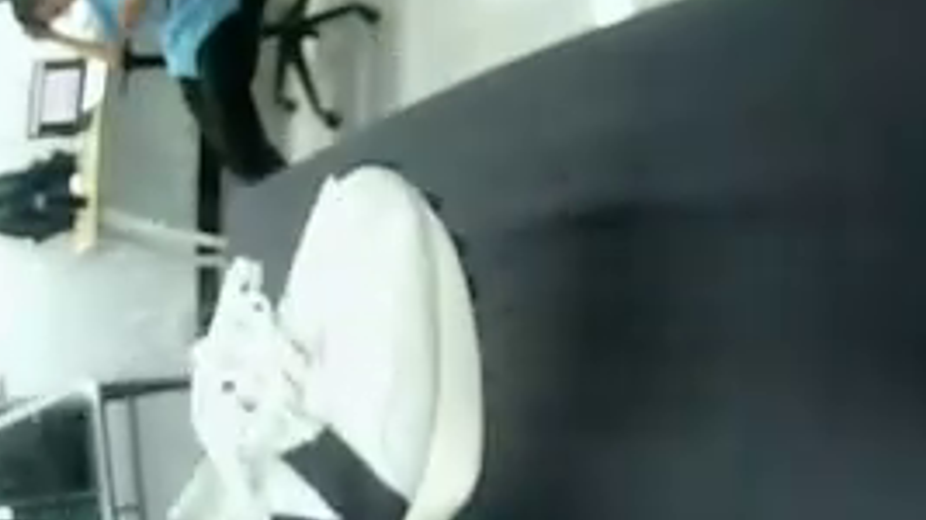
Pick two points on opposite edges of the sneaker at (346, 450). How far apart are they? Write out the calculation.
Physical span: about 12.2 cm
Endpoints: (206, 450), (480, 450)
Span in pixels = 480 - 206 = 274 px
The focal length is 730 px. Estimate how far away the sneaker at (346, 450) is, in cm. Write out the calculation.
Distance = focal length * physical span / span in pixels = 730 * 12.2 / 274 = 32.5 cm
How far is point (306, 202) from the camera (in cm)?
83.4
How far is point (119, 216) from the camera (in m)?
2.55
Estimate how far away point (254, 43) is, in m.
2.05
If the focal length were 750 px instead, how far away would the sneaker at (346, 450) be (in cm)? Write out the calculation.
Distance = focal length * physical span / span in pixels = 750 * 12.2 / 274 = 33.4 cm
